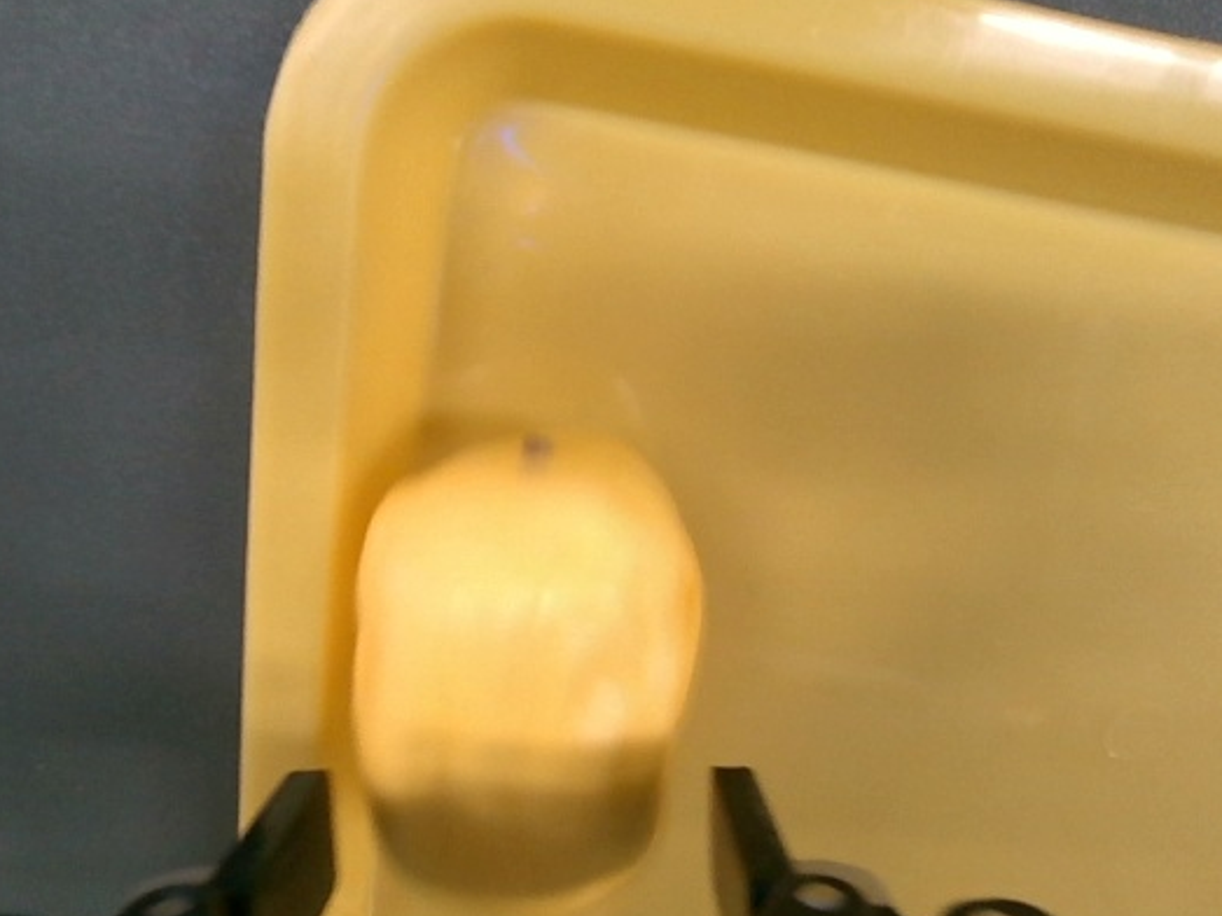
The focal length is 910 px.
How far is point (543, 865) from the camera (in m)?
0.149
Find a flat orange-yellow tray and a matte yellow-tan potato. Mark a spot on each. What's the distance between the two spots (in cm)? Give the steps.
Flat orange-yellow tray: pixel (947, 403), depth ≈ 17.0 cm
Matte yellow-tan potato: pixel (524, 664), depth ≈ 13.6 cm
Offset across the image ≈ 8.9 cm
Depth offset = 17.0 - 13.6 = 3.4 cm
Straight-line distance = √(offset across the image² + depth offset²) = √(8.9² + 3.4²) = 9.5 cm
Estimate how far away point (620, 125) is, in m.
0.149
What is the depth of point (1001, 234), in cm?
15.9
